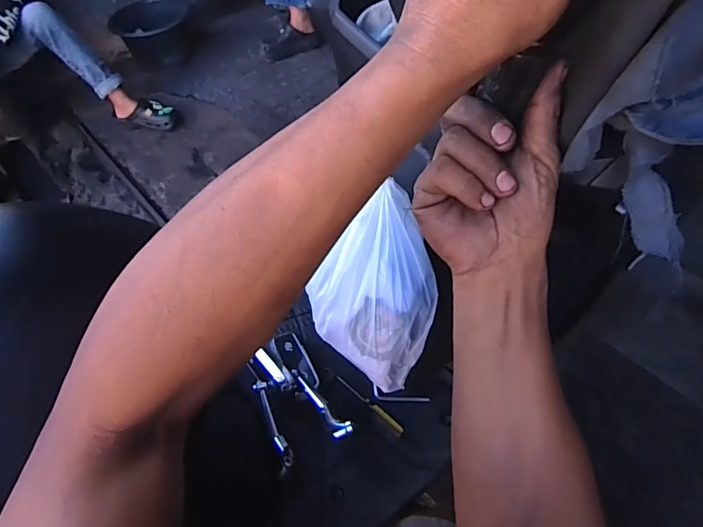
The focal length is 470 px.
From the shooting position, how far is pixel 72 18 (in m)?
1.662

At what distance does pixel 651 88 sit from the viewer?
23.8 cm

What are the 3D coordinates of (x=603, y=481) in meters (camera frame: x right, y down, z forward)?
(0.453, 0.395, 0.862)

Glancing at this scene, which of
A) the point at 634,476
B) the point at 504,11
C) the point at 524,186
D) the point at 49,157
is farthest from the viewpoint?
the point at 49,157

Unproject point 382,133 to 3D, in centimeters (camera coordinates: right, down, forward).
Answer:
(1.4, -5.9, 21.3)

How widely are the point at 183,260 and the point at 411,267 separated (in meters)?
0.281

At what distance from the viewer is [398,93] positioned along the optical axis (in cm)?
20.6

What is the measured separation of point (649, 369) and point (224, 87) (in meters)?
1.512

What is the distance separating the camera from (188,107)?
1.596m

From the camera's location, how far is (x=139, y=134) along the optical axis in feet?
5.004

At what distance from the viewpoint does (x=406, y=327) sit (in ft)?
1.541

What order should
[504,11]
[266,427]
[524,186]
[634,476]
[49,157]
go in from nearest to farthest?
[504,11] < [524,186] < [266,427] < [634,476] < [49,157]

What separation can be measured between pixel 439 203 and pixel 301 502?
1.385 feet

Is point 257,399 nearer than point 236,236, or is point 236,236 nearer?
point 236,236

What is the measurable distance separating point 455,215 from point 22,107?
182.6 cm

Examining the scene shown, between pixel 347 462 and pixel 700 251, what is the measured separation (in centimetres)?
92.2

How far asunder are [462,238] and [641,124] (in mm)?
111

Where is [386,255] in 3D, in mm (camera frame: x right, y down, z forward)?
(33, -7, 451)

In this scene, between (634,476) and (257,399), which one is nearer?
(257,399)

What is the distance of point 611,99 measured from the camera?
249mm

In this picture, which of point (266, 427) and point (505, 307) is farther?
point (266, 427)

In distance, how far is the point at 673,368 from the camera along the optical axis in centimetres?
91.5

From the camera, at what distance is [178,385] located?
0.224 metres
